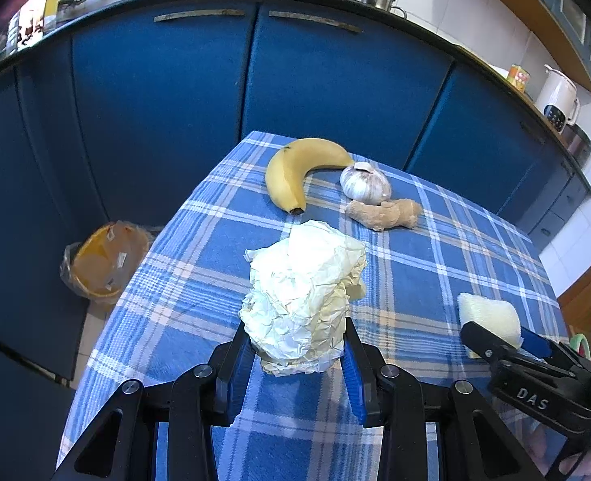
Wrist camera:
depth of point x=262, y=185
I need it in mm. 252 millimeters
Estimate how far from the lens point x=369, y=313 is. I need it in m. 0.170 meters
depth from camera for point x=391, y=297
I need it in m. 0.184 meters
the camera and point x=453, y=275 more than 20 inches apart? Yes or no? No
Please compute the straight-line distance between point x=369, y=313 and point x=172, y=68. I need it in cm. 47.7 centimeters
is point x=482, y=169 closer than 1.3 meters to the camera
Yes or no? Yes
